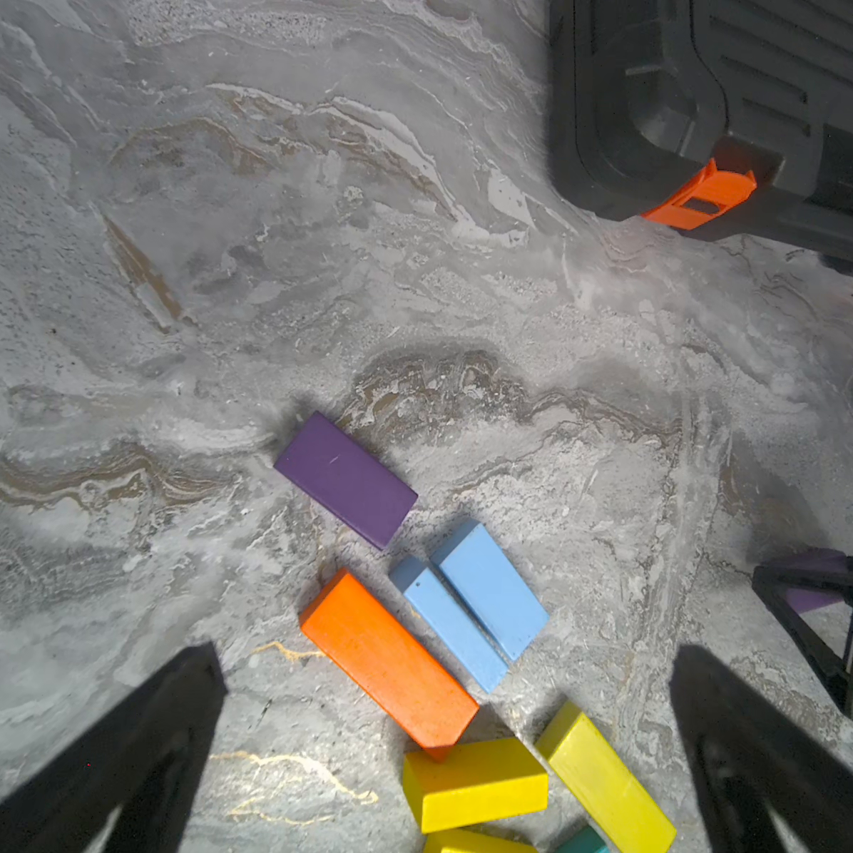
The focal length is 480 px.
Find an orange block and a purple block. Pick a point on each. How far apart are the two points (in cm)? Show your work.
Orange block: at (349, 622), depth ≈ 20.6 cm
Purple block: at (334, 471), depth ≈ 20.9 cm
Offset across the image ≈ 6.1 cm
Depth offset = 20.9 - 20.6 = 0.3 cm
Distance = sqrt(offset across the image^2 + depth offset^2) = sqrt(6.1^2 + 0.3^2) = 6.1 cm
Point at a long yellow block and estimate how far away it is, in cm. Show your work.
Position in the image: (572, 744)
Edges: (582, 804), (627, 768)
Apparent span = sqrt((627 - 582)^2 + (804 - 768)^2) = 58 px
Real span ≈ 2.9 cm
Distance from the camera = focal length * real span / apparent span = 480 * 2.9 / 58 = 24.0 cm
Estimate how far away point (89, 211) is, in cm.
19.9
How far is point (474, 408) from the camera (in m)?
0.25
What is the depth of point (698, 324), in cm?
31.3
